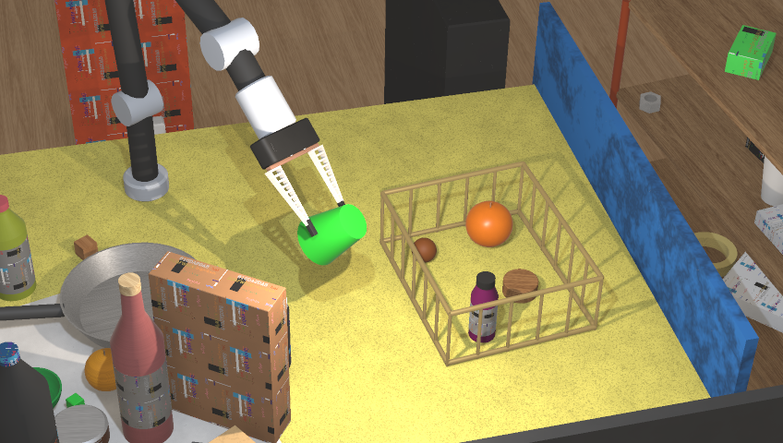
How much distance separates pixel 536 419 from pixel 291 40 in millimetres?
2482

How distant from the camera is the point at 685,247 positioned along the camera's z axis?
2.336m

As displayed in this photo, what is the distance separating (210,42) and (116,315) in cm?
50.2

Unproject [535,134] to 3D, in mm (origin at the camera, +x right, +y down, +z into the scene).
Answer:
(272, -166, 2844)

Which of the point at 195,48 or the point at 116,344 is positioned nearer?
the point at 116,344

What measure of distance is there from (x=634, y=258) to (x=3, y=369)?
1.116 meters

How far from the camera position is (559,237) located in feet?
8.206

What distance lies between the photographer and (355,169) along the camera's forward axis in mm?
2752

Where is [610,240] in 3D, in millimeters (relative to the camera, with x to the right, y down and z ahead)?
(382, 33, 2609)

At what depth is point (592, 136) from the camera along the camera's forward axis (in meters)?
2.683

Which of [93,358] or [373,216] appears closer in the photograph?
[93,358]

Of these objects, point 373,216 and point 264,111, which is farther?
point 373,216

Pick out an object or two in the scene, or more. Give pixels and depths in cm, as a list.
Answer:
- box [223, 345]: 214.2 cm
- block [85, 246]: 253.1 cm

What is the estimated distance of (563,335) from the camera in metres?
2.415

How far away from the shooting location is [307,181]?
272.3 centimetres

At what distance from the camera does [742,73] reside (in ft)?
8.545

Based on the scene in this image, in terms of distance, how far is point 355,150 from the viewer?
110.05 inches

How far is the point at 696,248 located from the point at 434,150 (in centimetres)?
64.4
